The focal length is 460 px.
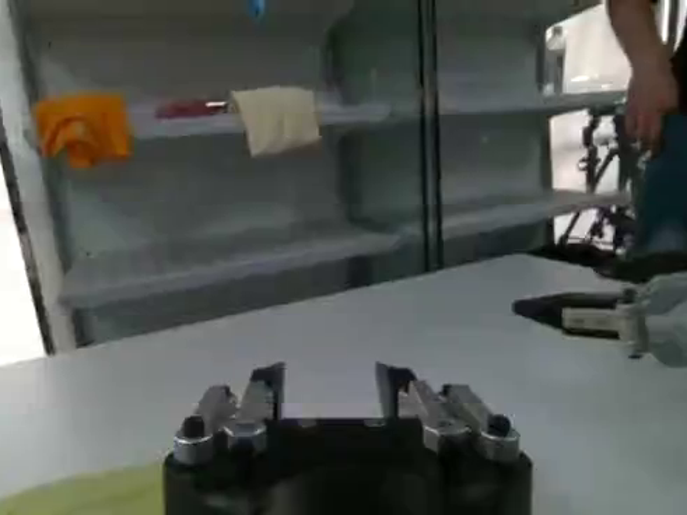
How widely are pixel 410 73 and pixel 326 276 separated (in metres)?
0.739

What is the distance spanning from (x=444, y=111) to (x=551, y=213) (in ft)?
1.812

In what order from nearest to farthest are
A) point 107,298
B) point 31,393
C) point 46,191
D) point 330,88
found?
point 31,393 < point 107,298 < point 46,191 < point 330,88

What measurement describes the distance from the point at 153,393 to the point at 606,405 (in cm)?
38.7

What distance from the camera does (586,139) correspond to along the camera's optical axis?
221.5cm

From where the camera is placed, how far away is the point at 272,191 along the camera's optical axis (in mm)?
1535

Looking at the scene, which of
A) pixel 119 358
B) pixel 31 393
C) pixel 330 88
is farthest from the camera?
pixel 330 88

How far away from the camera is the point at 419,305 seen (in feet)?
2.009

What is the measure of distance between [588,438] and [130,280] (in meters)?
1.002

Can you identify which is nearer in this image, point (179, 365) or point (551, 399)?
point (551, 399)

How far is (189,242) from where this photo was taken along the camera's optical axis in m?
1.392

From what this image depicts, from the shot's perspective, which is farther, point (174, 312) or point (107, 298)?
point (174, 312)

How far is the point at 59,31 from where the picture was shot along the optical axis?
1.217 metres

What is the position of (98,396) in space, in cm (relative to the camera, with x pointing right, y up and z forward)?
(-23.5, -13.3, 42.0)

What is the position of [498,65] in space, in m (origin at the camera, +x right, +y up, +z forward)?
(0.571, 0.714, 1.771)

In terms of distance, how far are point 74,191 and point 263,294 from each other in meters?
0.664

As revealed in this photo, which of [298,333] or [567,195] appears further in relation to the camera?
[567,195]

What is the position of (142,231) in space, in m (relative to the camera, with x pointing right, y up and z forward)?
(-0.621, 0.080, 1.371)

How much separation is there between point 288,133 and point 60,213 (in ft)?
2.330

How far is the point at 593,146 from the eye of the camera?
7.258 ft

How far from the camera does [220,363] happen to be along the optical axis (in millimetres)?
477

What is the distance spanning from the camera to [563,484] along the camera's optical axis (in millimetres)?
291

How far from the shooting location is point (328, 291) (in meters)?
1.667
